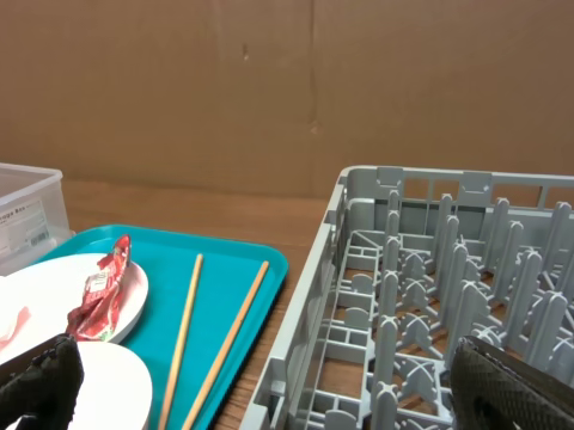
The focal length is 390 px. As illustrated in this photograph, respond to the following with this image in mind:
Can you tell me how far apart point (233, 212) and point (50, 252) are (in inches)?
10.17

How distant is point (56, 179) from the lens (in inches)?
18.03

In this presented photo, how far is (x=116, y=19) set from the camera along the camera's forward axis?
0.599 m

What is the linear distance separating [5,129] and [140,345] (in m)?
0.699

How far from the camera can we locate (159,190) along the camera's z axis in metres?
0.695

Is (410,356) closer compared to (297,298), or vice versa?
(297,298)

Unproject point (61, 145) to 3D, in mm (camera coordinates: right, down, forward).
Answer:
(-451, -140, 746)

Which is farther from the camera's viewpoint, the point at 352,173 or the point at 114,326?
the point at 352,173

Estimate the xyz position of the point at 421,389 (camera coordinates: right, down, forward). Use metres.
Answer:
(0.096, 0.125, 0.283)

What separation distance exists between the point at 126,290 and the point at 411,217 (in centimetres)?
33.4

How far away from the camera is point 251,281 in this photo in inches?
16.90

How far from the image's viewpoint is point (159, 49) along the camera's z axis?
0.600 meters

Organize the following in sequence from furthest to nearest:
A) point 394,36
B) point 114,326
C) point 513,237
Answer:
point 394,36 > point 513,237 > point 114,326

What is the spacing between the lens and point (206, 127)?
2.079ft

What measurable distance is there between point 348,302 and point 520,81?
358 mm

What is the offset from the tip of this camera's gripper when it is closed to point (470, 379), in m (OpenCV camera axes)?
(0.047, 0.003, -0.005)

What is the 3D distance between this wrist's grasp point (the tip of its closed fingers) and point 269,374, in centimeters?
11.7

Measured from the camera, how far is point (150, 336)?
1.162ft

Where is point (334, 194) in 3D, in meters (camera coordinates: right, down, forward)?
(0.047, -0.021, 0.395)

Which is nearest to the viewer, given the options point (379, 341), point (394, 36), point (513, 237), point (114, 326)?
point (379, 341)

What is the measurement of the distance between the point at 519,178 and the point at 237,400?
0.363m

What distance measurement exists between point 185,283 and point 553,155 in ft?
1.610

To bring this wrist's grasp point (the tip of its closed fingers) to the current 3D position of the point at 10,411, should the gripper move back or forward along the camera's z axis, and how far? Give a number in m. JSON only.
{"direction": "back", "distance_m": 0.027}

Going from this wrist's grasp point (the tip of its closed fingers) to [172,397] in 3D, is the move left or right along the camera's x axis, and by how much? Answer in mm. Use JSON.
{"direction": "left", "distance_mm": 82}

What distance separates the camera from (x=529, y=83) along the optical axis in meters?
0.493

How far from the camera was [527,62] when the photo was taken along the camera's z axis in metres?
0.485
